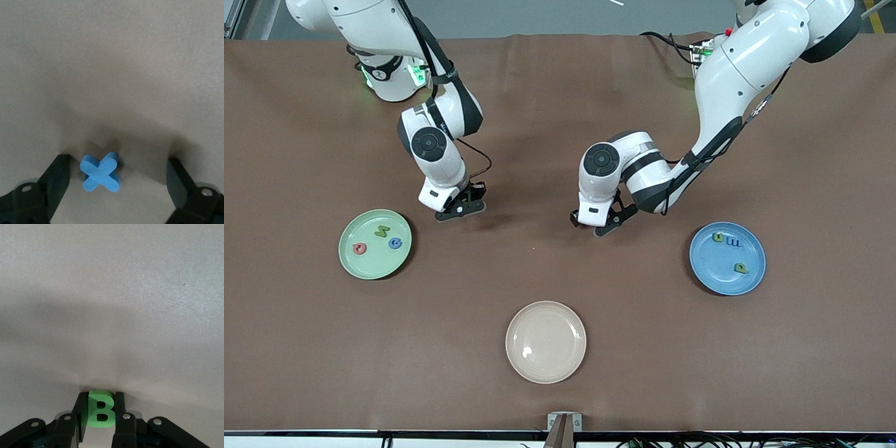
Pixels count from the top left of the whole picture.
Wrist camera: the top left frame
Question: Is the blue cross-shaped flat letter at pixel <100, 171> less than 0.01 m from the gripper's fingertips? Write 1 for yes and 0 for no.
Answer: 0

